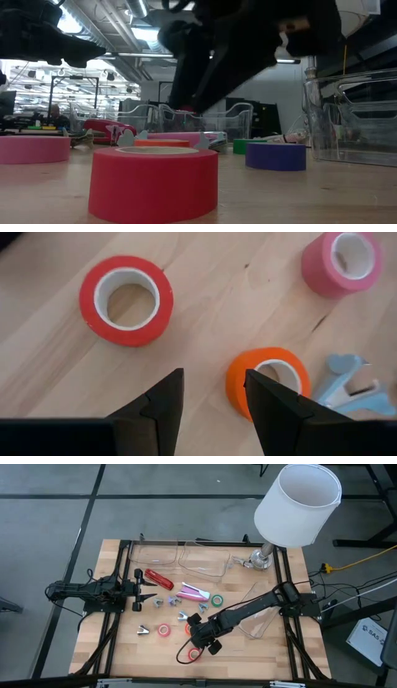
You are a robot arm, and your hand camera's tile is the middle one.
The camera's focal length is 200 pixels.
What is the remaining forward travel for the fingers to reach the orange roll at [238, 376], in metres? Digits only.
0.041
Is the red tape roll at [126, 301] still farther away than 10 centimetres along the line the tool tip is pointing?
no
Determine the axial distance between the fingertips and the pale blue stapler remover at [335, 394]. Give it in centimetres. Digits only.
4.6
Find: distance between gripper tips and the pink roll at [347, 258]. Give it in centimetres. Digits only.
18.5
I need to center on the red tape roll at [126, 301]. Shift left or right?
left
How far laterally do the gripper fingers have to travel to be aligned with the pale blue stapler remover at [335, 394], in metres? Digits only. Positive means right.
0.106
